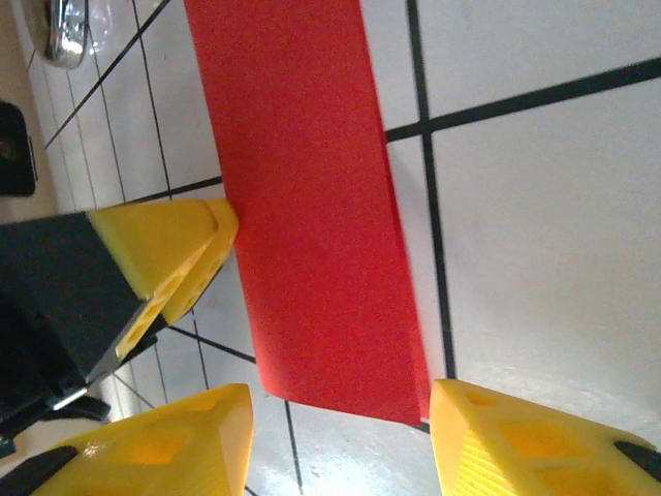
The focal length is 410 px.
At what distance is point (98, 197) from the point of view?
1.312 ft

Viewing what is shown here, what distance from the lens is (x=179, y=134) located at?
241 millimetres

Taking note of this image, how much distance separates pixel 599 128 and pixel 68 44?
1.299 feet

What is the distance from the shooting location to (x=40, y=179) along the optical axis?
591 millimetres

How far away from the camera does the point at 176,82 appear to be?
230 mm

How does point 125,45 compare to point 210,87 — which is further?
point 125,45

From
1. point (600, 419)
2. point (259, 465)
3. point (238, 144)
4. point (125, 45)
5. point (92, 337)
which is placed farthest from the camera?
point (125, 45)

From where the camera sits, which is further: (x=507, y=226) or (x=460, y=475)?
(x=507, y=226)

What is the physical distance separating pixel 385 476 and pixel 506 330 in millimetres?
88

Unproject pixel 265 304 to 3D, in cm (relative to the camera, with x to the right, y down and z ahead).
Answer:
(-3.2, 2.6, 20.2)

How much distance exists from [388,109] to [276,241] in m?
0.08

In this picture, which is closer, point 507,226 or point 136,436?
point 136,436

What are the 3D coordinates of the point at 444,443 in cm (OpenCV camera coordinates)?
(2.3, 3.9, 8.2)

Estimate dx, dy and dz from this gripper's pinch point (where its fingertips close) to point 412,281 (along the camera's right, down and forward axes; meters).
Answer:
(0.025, -0.025, 0.041)

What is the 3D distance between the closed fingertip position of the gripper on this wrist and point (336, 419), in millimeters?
95

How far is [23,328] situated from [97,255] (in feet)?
0.14

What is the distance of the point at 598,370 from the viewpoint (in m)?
0.10

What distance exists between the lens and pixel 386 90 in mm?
127

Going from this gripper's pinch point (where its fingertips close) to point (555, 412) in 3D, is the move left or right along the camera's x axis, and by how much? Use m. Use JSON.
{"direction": "right", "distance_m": 0.037}

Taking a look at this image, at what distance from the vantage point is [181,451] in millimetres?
63

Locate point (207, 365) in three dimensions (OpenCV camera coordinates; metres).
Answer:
(-0.084, 0.077, 0.279)

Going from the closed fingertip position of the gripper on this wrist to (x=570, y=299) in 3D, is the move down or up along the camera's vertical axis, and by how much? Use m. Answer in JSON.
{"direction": "up", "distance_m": 0.023}

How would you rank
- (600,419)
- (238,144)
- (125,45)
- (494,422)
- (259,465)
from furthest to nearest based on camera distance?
1. (125,45)
2. (259,465)
3. (238,144)
4. (600,419)
5. (494,422)

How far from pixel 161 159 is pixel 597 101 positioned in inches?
9.72

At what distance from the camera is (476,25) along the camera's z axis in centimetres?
10.3

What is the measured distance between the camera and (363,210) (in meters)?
0.14
